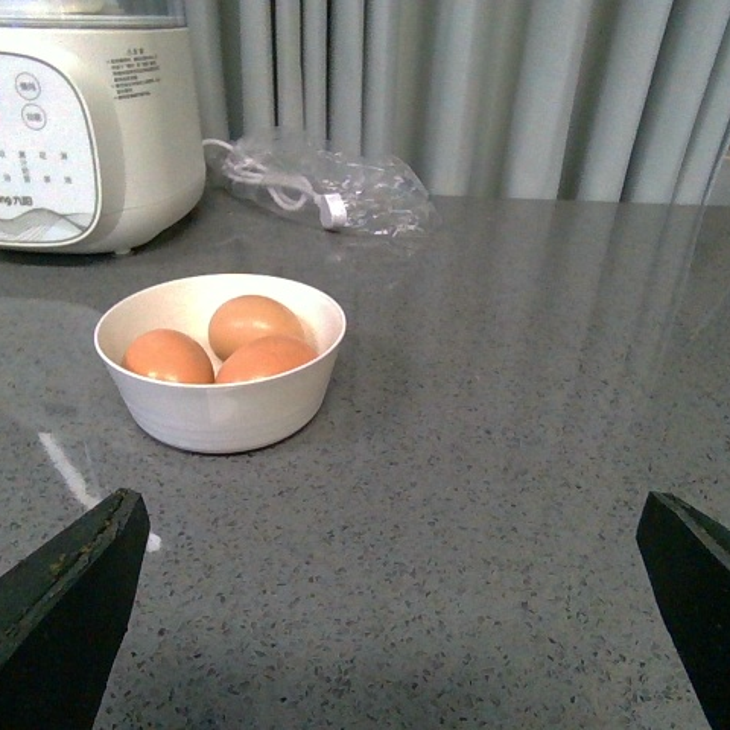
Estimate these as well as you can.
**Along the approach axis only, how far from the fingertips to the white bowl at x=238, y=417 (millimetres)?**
The along-axis distance from the fingertips to the white bowl works out to 138 mm.

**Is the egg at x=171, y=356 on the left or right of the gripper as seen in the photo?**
In the photo, the egg at x=171, y=356 is found to the left of the gripper.

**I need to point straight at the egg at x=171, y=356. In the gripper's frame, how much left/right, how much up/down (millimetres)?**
Aligning the claw with the egg at x=171, y=356 in the end effector's frame takes 82 mm left and 63 mm down.

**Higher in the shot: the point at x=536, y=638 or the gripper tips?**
The gripper tips are higher in the shot.

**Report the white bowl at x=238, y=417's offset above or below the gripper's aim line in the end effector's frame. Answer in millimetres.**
In the end effector's frame, the vertical correction needed to align with the white bowl at x=238, y=417 is 76 mm down.

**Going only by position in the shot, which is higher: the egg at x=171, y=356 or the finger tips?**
The egg at x=171, y=356 is higher in the shot.

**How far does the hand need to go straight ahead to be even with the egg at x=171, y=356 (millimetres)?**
The fingertips would come level with the egg at x=171, y=356 after a forward move of 167 mm.

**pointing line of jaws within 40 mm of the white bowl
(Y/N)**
N

